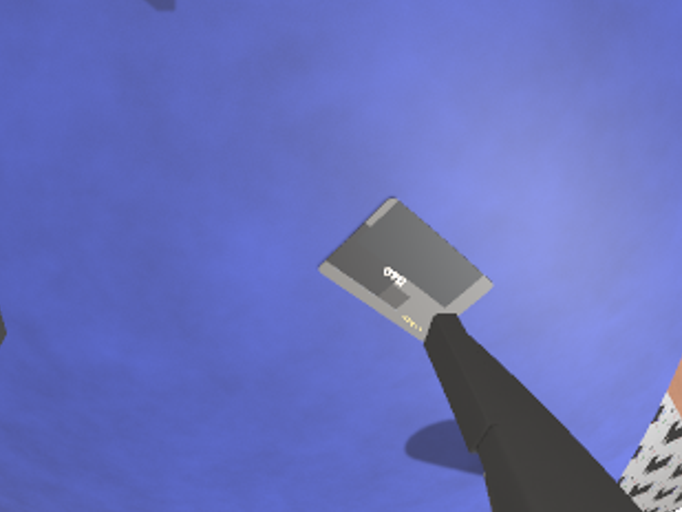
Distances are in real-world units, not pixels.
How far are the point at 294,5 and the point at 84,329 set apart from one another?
0.704 ft

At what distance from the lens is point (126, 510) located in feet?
1.326

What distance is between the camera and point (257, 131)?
0.193 meters

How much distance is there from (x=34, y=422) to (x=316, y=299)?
0.853 ft

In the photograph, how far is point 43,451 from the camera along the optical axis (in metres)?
0.335

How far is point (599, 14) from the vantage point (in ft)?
0.581

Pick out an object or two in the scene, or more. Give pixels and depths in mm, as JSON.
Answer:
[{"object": "card", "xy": [405, 270], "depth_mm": 244}]

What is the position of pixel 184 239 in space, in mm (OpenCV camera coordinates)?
(-75, -8, 221)

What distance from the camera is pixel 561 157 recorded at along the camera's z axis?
8.54 inches

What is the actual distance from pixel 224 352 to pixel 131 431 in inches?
4.85

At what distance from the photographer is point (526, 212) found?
23.3 cm

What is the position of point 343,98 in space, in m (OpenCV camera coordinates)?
(0.003, -0.064, 0.190)

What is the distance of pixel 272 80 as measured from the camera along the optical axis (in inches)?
7.15

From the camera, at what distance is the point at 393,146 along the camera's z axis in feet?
0.672
